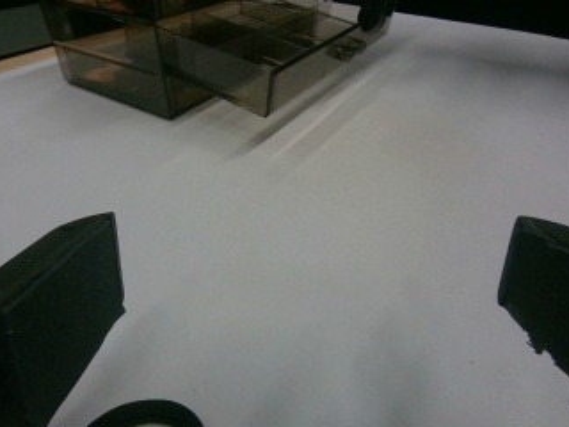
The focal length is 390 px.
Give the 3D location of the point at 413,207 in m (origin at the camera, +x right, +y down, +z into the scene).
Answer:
(0.074, -0.004, 0.224)

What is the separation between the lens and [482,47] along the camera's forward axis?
1.513ft

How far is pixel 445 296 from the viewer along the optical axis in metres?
0.176

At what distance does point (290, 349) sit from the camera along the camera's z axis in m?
0.152

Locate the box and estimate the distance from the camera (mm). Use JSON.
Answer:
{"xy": [118, 61], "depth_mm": 282}

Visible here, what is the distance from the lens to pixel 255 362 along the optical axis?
0.147 m

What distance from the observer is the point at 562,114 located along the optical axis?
0.328 m

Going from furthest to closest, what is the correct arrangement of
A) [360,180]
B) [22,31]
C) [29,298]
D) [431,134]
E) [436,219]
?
[22,31] → [431,134] → [360,180] → [436,219] → [29,298]

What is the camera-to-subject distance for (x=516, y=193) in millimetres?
240

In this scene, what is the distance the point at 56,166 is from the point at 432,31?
475mm

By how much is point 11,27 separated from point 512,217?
171.6cm

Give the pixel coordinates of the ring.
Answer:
(139, 415)

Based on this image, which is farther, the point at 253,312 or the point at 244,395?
the point at 253,312

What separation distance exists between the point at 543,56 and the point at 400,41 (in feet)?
0.517

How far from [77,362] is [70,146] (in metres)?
0.227

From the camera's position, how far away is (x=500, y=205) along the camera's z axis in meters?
0.230

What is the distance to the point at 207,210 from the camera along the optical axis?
0.700ft

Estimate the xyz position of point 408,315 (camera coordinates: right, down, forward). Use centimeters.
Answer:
(5.3, 4.4, 16.8)

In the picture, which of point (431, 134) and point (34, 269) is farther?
point (431, 134)
